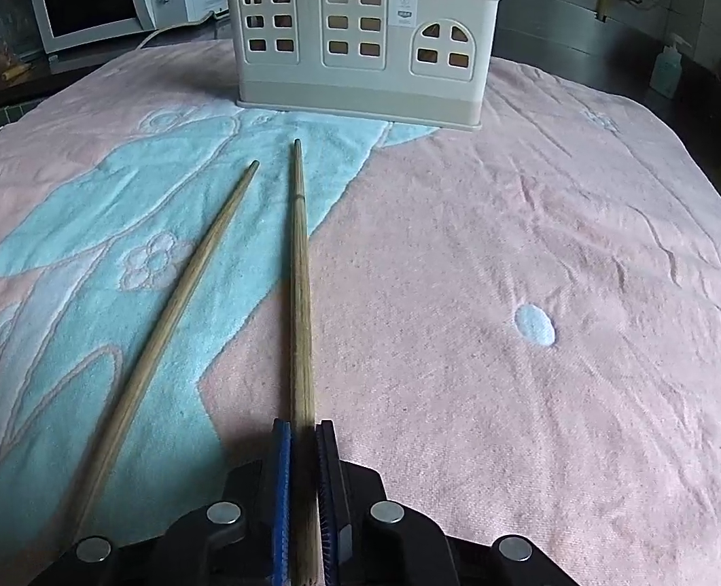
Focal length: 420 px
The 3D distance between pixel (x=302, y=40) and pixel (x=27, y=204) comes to 22.3cm.
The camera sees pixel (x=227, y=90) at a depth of 33.5cm.
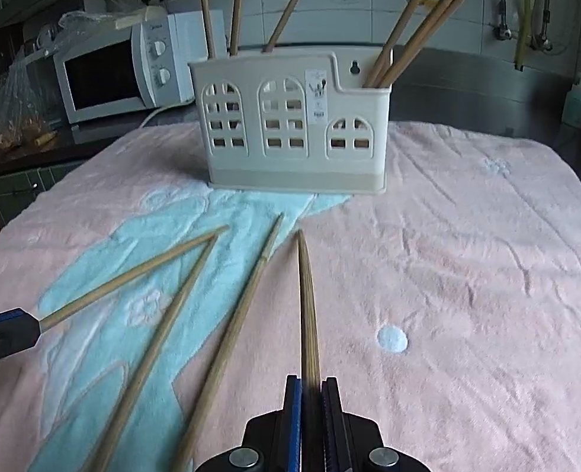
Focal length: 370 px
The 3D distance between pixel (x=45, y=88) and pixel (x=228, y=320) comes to 127.3cm.
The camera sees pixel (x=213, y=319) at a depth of 23.8cm.
